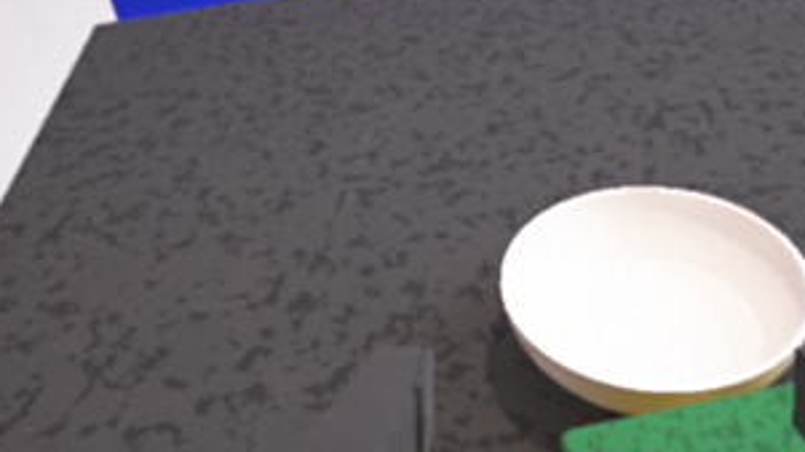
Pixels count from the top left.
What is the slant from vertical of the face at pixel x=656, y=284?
90°
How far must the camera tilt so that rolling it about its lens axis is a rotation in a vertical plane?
36°
